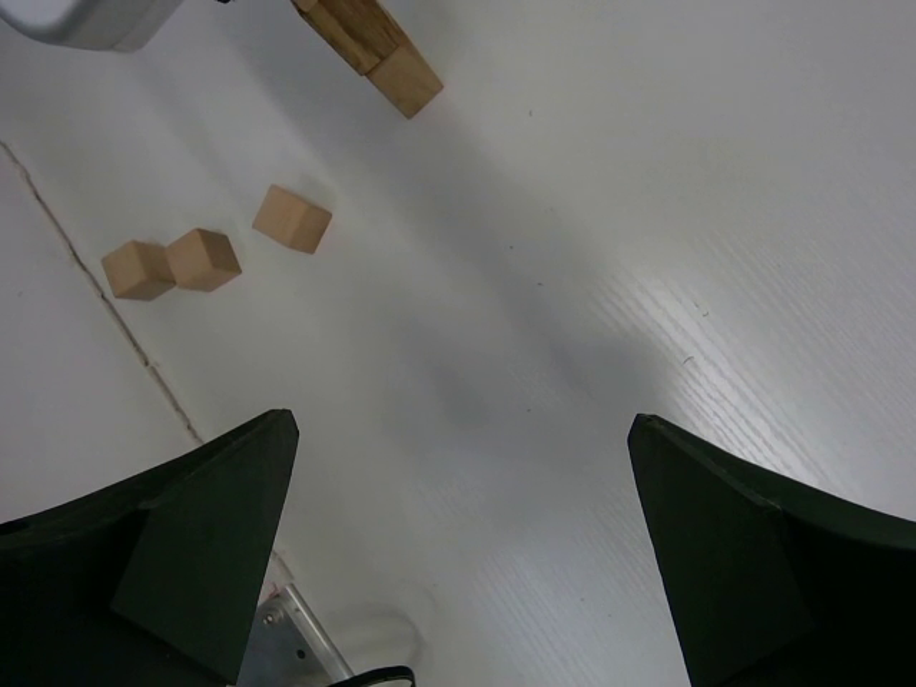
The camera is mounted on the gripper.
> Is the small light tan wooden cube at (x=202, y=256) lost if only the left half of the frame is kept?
no
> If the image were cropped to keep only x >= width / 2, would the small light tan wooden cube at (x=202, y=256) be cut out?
yes
